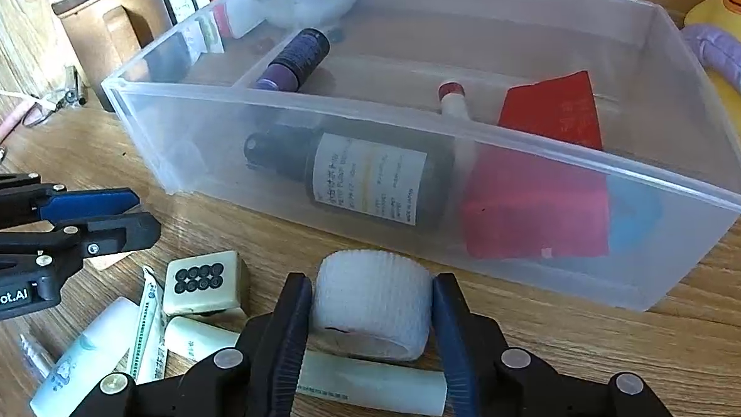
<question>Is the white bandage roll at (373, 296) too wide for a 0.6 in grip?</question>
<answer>Yes.</answer>
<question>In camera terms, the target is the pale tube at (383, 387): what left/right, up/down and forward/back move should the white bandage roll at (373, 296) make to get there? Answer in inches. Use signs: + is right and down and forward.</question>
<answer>(+0.1, +1.3, +0.3)</answer>
